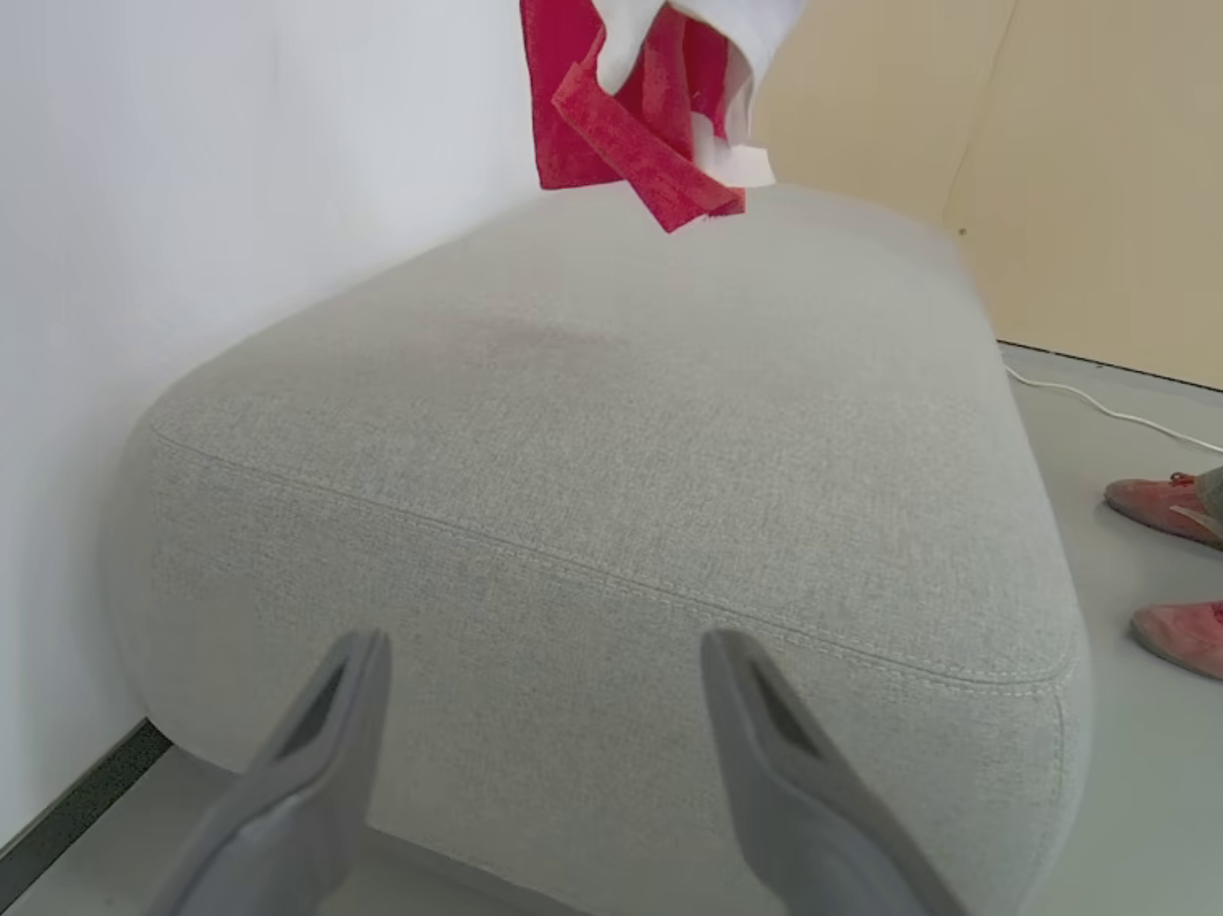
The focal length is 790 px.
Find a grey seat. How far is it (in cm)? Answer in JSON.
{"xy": [662, 452], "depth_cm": 41.2}
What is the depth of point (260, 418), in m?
0.430
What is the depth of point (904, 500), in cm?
40.0
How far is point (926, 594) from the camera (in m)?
0.360
